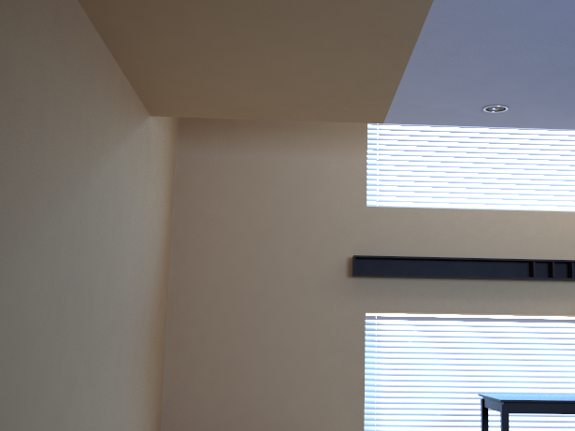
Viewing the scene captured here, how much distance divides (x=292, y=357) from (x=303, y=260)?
1030 mm

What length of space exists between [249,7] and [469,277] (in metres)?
4.74

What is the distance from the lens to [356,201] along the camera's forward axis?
9045mm

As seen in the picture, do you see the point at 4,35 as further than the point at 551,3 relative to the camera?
No

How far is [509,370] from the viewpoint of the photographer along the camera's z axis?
358 inches

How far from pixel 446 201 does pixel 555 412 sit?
3.02 m

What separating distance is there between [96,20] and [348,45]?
162 cm

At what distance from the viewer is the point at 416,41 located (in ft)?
17.7

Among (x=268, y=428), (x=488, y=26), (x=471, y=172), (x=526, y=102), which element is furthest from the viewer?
(x=471, y=172)

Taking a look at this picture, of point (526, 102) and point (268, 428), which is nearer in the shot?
point (526, 102)

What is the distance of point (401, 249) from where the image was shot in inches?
353

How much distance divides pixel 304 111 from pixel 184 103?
1019mm

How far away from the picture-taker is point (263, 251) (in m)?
8.97

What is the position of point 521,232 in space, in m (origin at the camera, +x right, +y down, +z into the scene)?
(2.57, 0.19, 8.98)

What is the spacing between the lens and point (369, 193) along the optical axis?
30.9ft

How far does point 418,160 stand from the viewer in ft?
31.1

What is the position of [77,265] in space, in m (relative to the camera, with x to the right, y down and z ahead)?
(-1.28, 0.30, 5.19)

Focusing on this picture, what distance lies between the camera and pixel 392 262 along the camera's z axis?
891 centimetres

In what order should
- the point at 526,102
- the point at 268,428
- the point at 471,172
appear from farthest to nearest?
1. the point at 471,172
2. the point at 268,428
3. the point at 526,102

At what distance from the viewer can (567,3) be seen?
4.68 metres

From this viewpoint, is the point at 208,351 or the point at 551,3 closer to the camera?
the point at 551,3

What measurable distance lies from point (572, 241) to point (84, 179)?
5756 millimetres

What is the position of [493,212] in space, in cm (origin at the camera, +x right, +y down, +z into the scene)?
(227, -3, 902)
